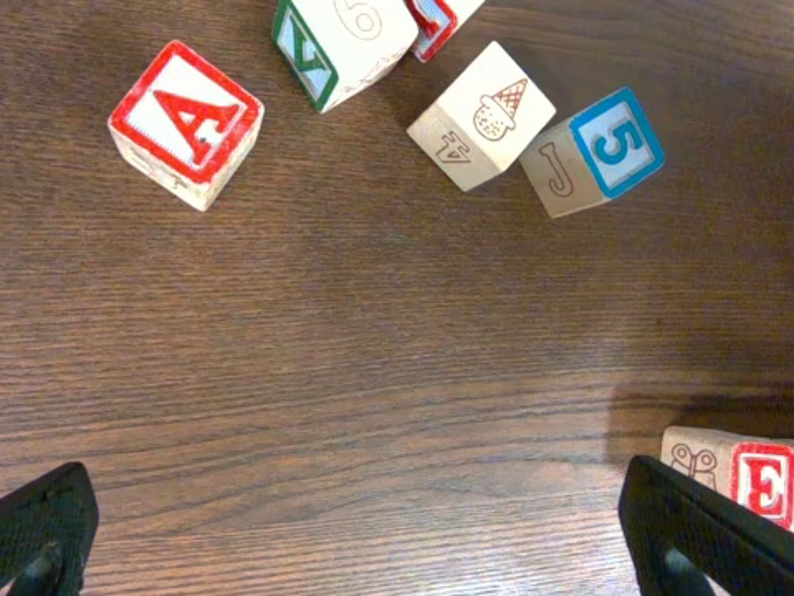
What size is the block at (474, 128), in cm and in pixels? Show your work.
Actual size ~ 3.9 cm
Edges: (438, 165), (527, 76)
Size in pixels = sqrt((527 - 438)**2 + (165 - 76)**2) = 126 px
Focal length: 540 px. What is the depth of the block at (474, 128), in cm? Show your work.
Depth = focal length * actual size / size in pixels = 540 * 3.9 / 126 = 16.7 cm
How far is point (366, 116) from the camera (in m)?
0.187
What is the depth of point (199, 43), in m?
0.172
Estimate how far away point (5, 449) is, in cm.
15.2
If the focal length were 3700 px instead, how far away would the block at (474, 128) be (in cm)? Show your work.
Depth = focal length * actual size / size in pixels = 3700 * 3.9 / 126 = 114.5 cm
